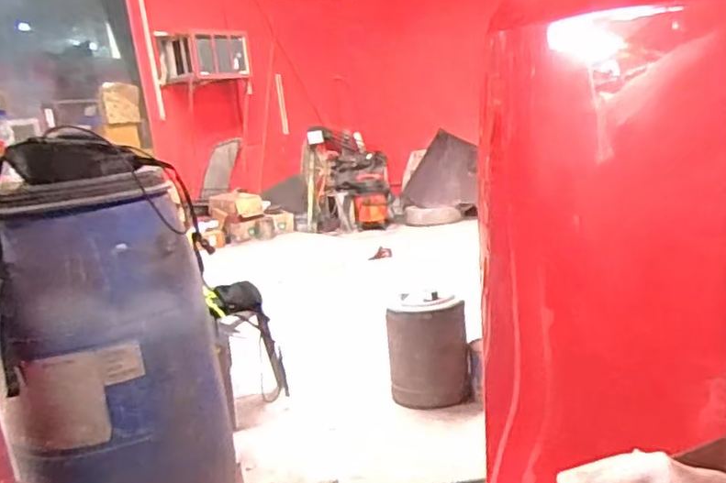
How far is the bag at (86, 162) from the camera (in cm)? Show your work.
Opposite edges: (3, 158), (153, 163)
Real span ≈ 33.8 cm
Span in pixels = √((153 − 3)² + (163 − 158)²) = 150 px
Focal length ≈ 640 px
Distance from the camera = focal length × real span ÷ span in pixels = 640 × 33.8 ÷ 150 = 144.2 cm
